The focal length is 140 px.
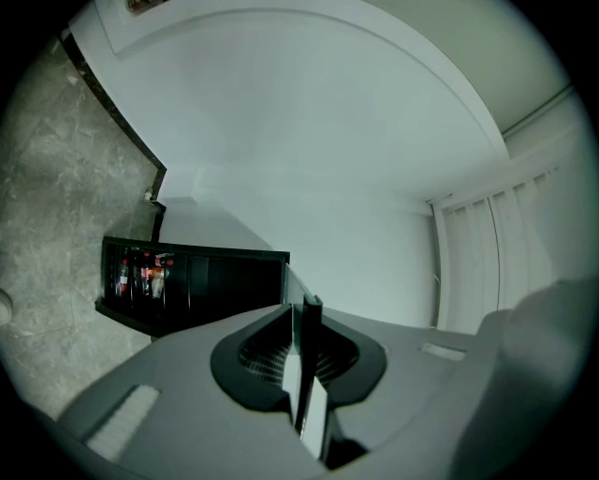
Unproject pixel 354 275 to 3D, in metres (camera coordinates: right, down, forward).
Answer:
(0.419, 0.274, 1.008)

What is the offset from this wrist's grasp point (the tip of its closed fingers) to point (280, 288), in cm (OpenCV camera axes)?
(-8.3, 14.9, 44.8)

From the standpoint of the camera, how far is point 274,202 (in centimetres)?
98.8

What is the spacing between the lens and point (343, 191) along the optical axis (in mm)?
1071

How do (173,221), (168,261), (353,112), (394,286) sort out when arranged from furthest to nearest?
(394,286) > (173,221) > (168,261) > (353,112)

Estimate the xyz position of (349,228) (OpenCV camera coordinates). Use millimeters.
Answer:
(396, -82, 1063)

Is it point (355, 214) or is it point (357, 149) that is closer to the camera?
point (357, 149)

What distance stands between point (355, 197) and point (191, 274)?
1305 millimetres

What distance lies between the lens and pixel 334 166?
2.911 ft

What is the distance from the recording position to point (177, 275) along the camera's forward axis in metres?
0.702

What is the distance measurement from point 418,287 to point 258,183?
173.3 cm

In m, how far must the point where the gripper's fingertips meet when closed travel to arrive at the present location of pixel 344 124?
0.792

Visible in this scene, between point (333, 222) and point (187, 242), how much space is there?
1.066 m

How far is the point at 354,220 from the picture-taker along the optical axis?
1.081 meters

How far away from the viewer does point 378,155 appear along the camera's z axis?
0.737m

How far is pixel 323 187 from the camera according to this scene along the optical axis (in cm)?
104.1

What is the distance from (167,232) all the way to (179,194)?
296mm

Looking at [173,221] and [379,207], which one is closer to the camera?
[173,221]

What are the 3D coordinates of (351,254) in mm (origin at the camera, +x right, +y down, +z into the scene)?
(400, 119, 1031)

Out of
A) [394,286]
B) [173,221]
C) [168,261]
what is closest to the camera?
[168,261]

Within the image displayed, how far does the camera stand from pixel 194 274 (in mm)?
732

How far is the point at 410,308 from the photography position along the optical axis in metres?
1.060

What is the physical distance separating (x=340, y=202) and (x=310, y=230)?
1.145 ft

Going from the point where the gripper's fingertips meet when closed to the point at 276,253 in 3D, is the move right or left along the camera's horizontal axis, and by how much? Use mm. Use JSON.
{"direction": "left", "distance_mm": 95}

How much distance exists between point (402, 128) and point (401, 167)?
0.353 metres

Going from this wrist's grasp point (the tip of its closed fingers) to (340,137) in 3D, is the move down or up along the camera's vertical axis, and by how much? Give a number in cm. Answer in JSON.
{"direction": "up", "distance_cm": 59.6}

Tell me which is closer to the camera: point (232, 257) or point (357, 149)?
point (232, 257)
